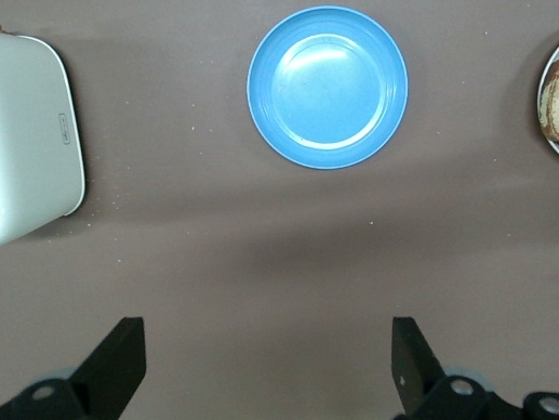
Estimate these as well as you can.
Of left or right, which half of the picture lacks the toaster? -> Right.
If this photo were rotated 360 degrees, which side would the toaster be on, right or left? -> Left.
